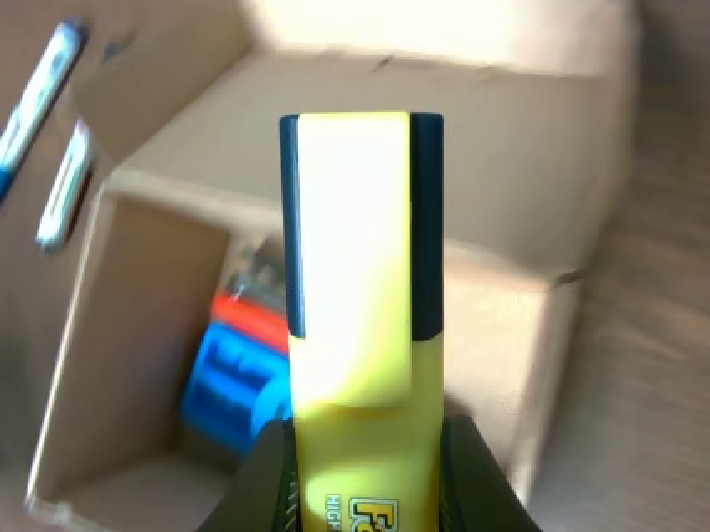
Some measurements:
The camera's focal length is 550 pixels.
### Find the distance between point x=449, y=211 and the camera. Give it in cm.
20.0

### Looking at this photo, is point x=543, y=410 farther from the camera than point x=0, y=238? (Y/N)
N

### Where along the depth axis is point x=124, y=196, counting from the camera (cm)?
23.0

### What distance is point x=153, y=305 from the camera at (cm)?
26.4

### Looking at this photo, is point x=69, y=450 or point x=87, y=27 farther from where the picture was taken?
point x=87, y=27

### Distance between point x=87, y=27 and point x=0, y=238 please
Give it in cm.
15.4

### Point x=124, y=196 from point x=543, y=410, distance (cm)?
21.7

